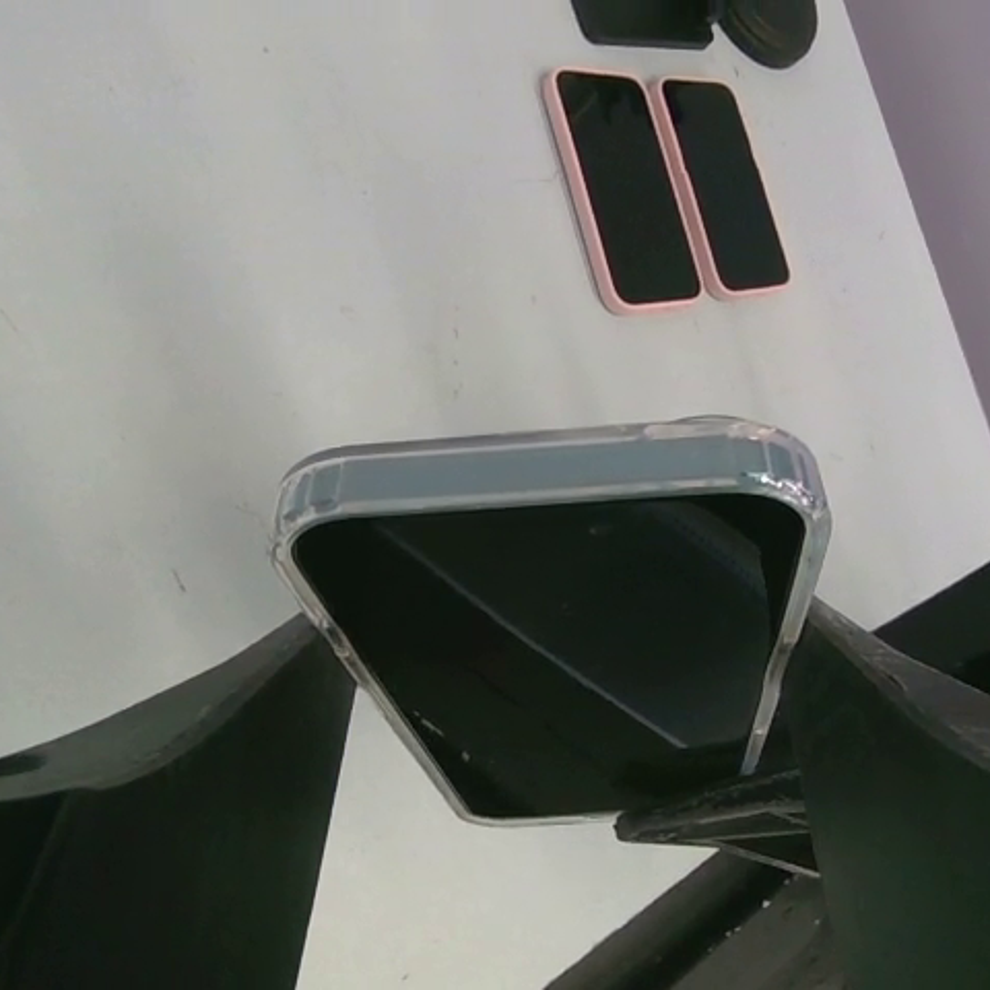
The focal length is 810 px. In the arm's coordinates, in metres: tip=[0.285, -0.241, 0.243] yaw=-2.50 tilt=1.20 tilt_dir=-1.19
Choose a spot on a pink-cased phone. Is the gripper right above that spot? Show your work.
Pink-cased phone: pixel (564, 143)
Going straight down, the gripper lands at: (568, 597)
Gap right in the image ≈ 0.135 m
Gap up in the image ≈ 0.292 m
Image right, in the arm's axes = (cos(yaw), sin(yaw)) = (cos(-2.50), sin(-2.50)) = (-0.801, -0.598)
Image up, in the arm's axes = (-sin(yaw), cos(yaw)) = (0.598, -0.801)
Move = gap right × image right + gap up × image up = 0.135 × (-0.801, -0.598) + 0.292 × (0.598, -0.801) = (0.066, -0.315) m
Goal = tip + move = (0.285, -0.241) + (0.066, -0.315) = (0.351, -0.556) m
Length of the move = √(0.066² + (-0.315)²) = 0.322 m
Lined up (within 0.02 m)? 0.322 ≥ 0.02, so no
